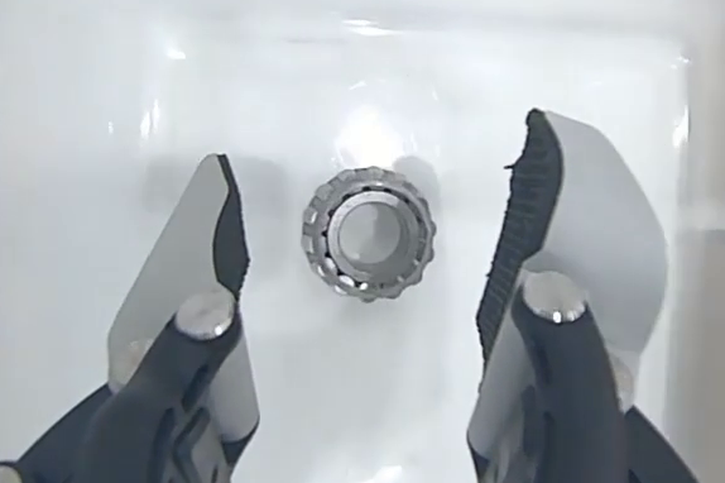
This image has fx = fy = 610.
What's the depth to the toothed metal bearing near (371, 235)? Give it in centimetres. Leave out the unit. 17.4
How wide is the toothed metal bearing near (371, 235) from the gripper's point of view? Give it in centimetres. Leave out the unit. 3.7
